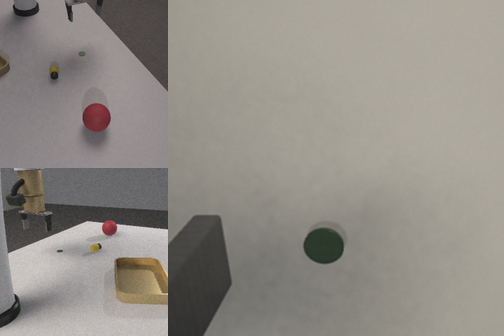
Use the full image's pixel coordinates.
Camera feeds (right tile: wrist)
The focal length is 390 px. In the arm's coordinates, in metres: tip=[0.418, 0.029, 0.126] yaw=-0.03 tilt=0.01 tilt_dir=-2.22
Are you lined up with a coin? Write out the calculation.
Coin: at (323, 245)
Spot straight below the gripper: (389, 136)
Offset right in the image ≈ -0.031 m
Offset up in the image ≈ -0.053 m
Image right, in the arm's axes = (cos(yaw), sin(yaw)) = (cos(-0.03), sin(-0.03)) = (1.000, -0.030)
Image up, in the arm's axes = (-sin(yaw), cos(yaw)) = (0.030, 1.000)
Move = offset right × image right + offset up × image up = -0.031 × (1.000, -0.030) + (-0.053) × (0.030, 1.000) = (-0.033, -0.052) m
Target = tip + move = (0.418, 0.029) + (-0.033, -0.052) = (0.385, -0.023) m
Length of the move = √((-0.033)² + (-0.052)²) = 0.062 m
Lined up (within 0.02 m)? 0.062 ≥ 0.02, so no
